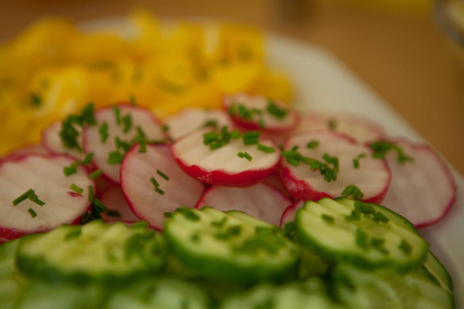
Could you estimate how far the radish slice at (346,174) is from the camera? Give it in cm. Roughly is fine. 22 centimetres
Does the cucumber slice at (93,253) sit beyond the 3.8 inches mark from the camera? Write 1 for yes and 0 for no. 1
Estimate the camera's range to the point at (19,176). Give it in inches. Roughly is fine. 9 inches
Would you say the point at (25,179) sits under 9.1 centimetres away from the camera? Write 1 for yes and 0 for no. 0
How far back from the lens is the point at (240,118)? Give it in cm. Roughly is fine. 26 centimetres
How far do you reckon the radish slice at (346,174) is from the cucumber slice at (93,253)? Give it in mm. 92 millimetres
